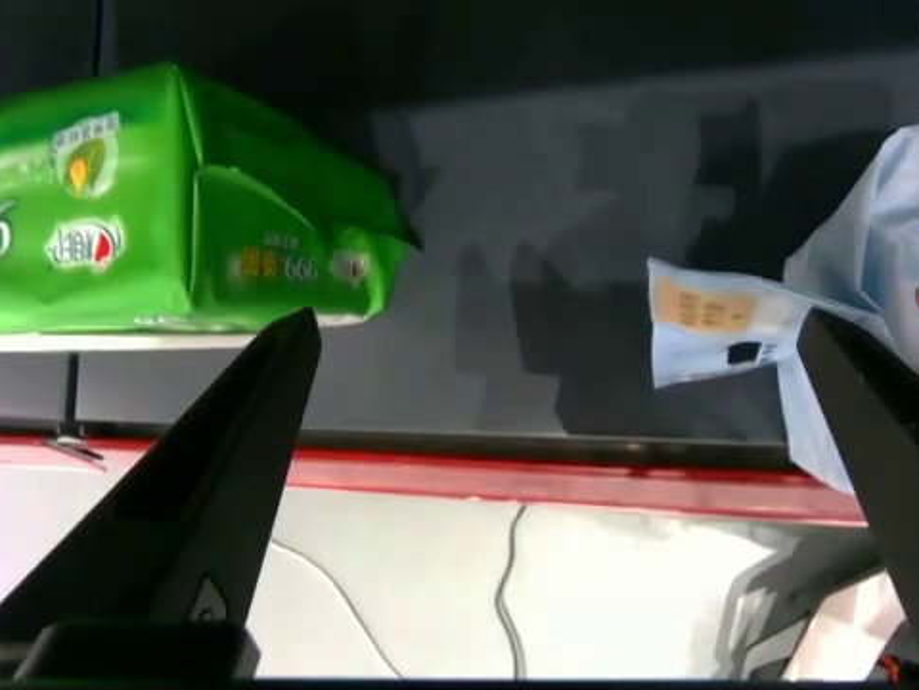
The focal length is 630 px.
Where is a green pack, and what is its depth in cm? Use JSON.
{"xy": [127, 204], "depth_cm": 15.6}
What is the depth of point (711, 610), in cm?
109.0
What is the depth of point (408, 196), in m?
0.245
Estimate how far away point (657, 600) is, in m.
1.118
